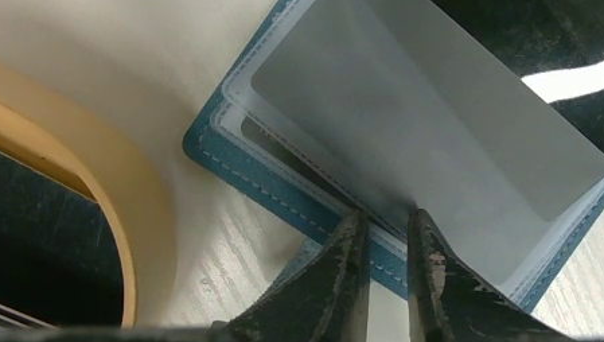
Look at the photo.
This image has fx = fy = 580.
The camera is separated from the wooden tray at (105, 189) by 115 mm.
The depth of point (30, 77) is 152 mm.
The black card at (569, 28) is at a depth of 137 mm.
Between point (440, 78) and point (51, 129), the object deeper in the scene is point (440, 78).
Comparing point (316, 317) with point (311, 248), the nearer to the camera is point (316, 317).
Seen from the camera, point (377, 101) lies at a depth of 146 mm.
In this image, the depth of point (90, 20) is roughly 154 mm.
